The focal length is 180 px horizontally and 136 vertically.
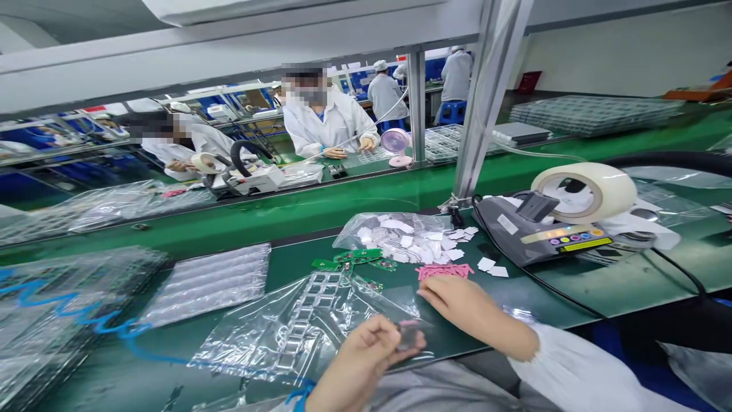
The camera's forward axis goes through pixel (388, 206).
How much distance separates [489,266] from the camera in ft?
1.263

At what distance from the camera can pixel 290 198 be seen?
2.767 ft

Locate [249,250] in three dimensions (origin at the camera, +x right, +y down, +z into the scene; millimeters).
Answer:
(-376, 157, 489)

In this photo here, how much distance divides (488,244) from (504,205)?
0.468 ft

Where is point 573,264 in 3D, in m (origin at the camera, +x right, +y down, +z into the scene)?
(0.386, 0.162, 0.377)

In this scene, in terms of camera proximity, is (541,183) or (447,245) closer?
(541,183)

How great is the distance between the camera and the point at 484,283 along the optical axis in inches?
14.50

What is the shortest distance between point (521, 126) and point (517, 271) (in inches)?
37.80

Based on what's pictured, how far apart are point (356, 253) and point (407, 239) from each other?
133 mm

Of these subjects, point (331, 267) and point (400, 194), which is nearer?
point (331, 267)

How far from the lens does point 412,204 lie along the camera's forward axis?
1.010 meters

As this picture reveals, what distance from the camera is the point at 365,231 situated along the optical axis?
1.628 feet

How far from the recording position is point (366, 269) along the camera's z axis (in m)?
0.421

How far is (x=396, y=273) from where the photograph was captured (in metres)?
0.405

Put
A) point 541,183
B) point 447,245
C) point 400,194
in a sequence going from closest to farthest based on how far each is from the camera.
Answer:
1. point 541,183
2. point 447,245
3. point 400,194

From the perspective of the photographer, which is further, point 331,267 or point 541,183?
point 331,267

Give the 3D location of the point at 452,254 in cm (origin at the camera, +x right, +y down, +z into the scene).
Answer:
(14.7, 14.7, 41.5)

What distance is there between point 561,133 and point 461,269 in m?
1.125

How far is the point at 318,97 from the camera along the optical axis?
882mm

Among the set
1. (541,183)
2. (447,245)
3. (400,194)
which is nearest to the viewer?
(541,183)

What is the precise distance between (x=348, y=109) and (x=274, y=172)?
60.0 cm

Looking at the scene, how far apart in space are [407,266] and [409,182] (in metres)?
0.581

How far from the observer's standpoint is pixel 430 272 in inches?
15.12
